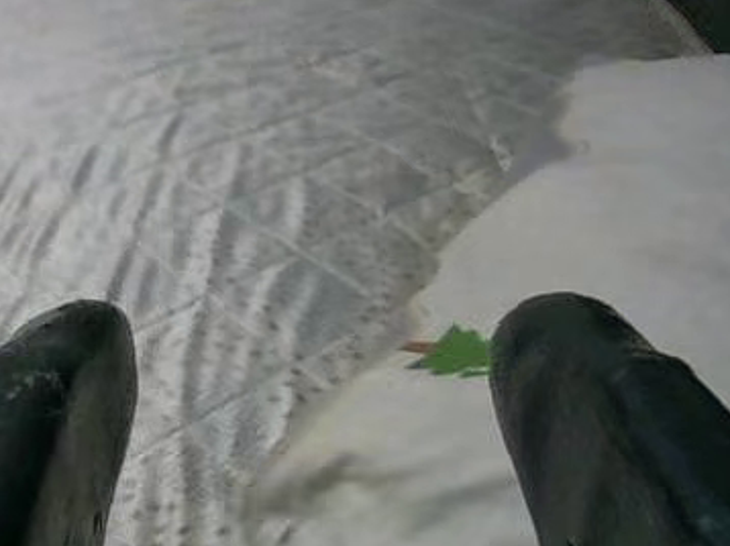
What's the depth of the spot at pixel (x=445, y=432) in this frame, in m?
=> 0.396
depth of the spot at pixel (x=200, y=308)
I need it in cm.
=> 62.6
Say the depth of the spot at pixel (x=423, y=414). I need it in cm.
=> 40.6
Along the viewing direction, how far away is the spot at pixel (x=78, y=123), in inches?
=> 33.3
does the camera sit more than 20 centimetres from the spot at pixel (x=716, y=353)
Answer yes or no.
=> yes
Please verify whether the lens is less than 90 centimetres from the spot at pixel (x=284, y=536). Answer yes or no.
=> yes
